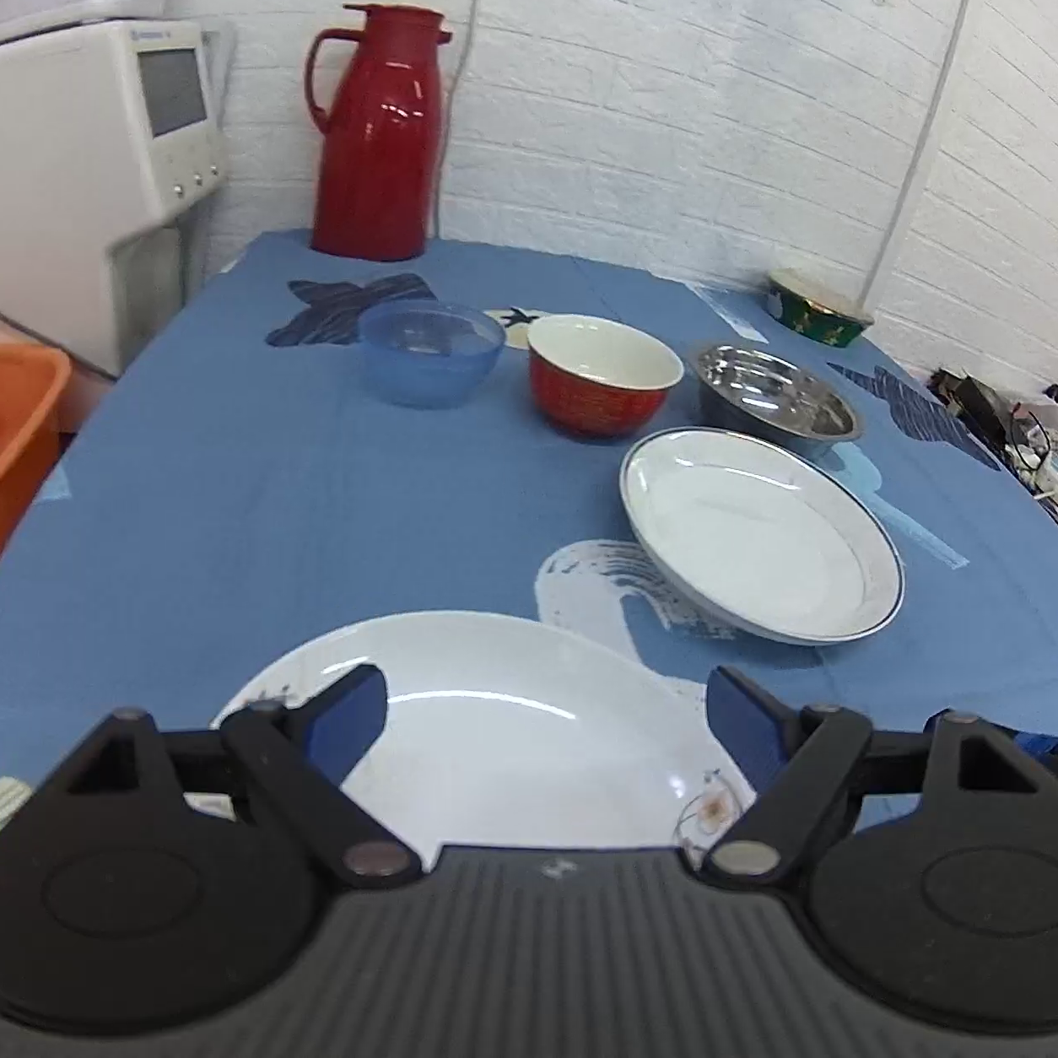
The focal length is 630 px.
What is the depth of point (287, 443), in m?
0.339
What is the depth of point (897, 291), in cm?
88.8
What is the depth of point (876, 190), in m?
0.768
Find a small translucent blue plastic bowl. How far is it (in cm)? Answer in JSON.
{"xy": [439, 363], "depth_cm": 36.7}
